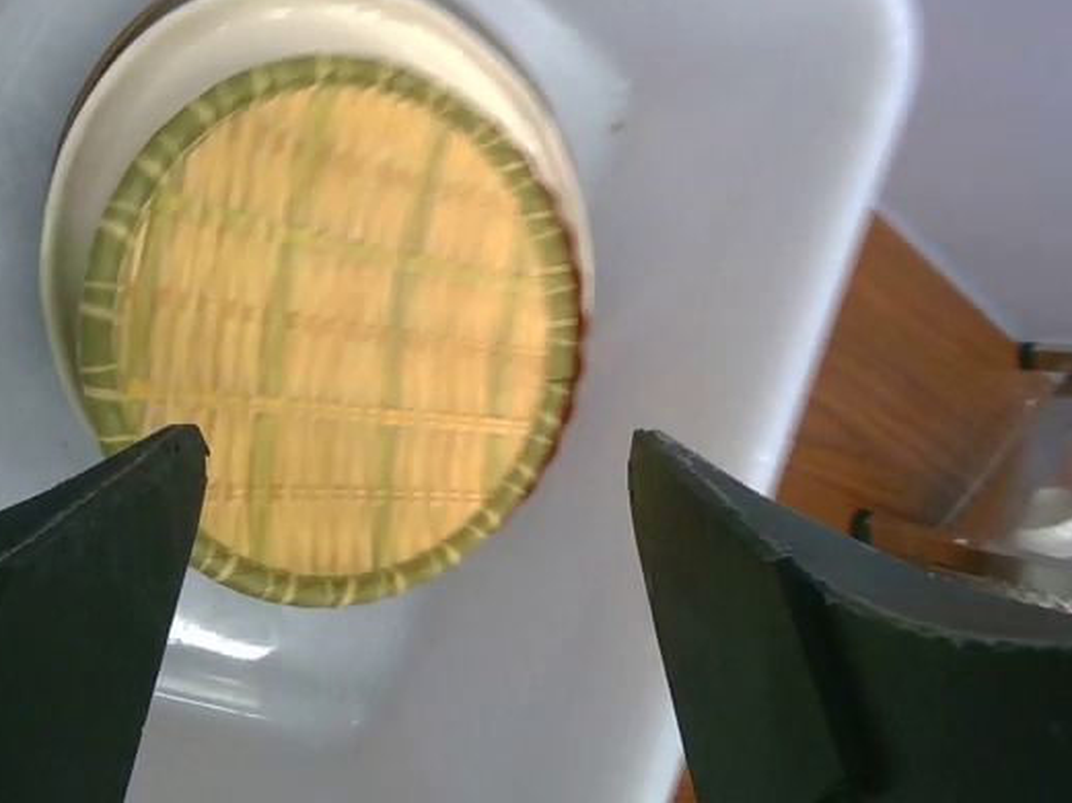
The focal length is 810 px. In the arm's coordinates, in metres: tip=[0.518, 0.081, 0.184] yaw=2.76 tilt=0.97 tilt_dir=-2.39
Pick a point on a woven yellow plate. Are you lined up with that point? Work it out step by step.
Woven yellow plate: at (334, 278)
Going straight down, the gripper lands at: (231, 393)
Error right in the image: about 0.036 m
Error up in the image: about 0.036 m
Image right, in the arm's axes = (cos(yaw), sin(yaw)) = (cos(2.76), sin(2.76)) = (-0.928, 0.372)
Image up, in the arm's axes = (-sin(yaw), cos(yaw)) = (-0.372, -0.928)
Move = error right * image right + error up * image up = 0.036 * (-0.928, 0.372) + 0.036 * (-0.372, -0.928) = (-0.047, -0.020) m
Goal = tip + move = (0.518, 0.081) + (-0.047, -0.020) = (0.471, 0.061) m
Length of the move = sqrt((-0.047)^2 + (-0.020)^2) = 0.051 m
Lined up (within 0.02 m)? 0.051 >= 0.02, so no
